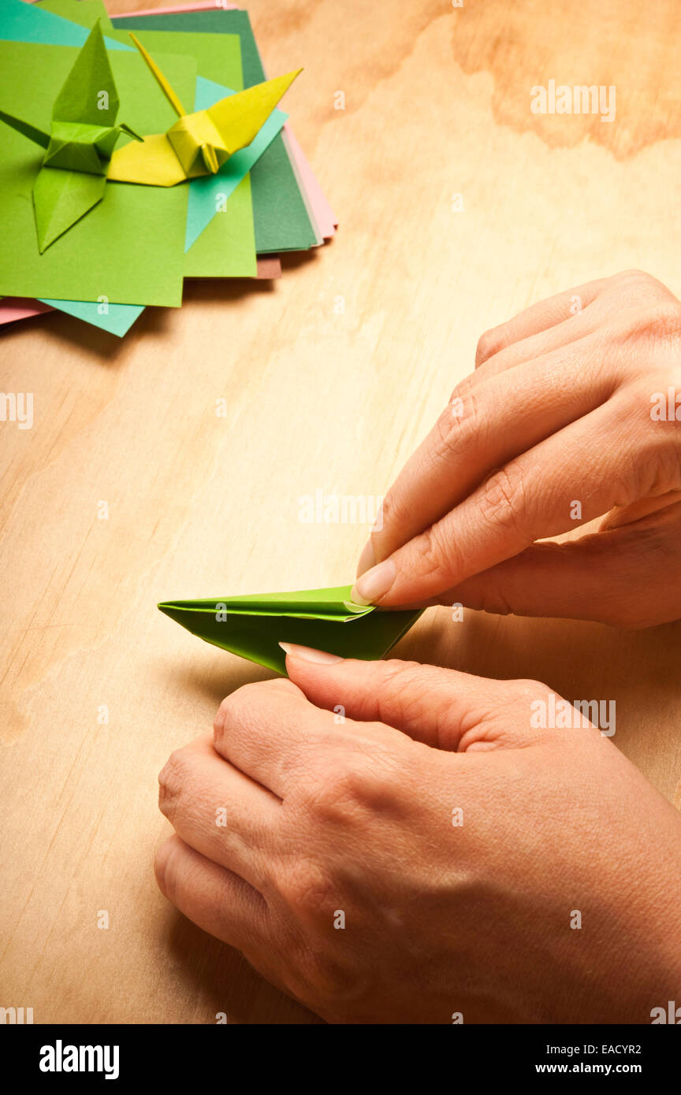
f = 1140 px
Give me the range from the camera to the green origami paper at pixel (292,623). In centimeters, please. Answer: Approx. 29.6 cm
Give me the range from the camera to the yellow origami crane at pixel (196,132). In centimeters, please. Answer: Approx. 36.7 cm
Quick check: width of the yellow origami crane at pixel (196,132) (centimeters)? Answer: Approx. 7.2 cm
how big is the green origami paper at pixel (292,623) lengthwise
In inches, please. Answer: Approx. 2.6 in
